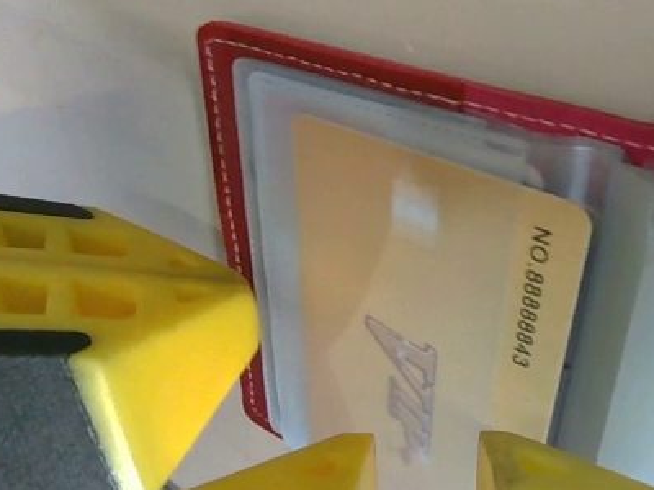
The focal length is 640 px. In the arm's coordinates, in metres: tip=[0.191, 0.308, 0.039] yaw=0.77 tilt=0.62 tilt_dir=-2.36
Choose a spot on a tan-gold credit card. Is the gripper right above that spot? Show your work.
Tan-gold credit card: pixel (438, 317)
Going straight down, the gripper lands at: (497, 389)
Error right in the picture ≈ -0.012 m
Error up in the picture ≈ 0.010 m
Picture right, in the arm's axes = (cos(yaw), sin(yaw)) = (cos(0.77), sin(0.77)) = (0.718, 0.696)
Picture up, in the arm's axes = (-sin(yaw), cos(yaw)) = (-0.696, 0.718)
Move = error right * picture right + error up * picture up = -0.012 * (0.718, 0.696) + 0.010 * (-0.696, 0.718) = (-0.016, -0.001) m
Target = tip + move = (0.191, 0.308) + (-0.016, -0.001) = (0.175, 0.307) m
Length of the move = sqrt((-0.016)^2 + (-0.001)^2) = 0.016 m
Lined up (within 0.02 m)? 0.016 < 0.02, so yes
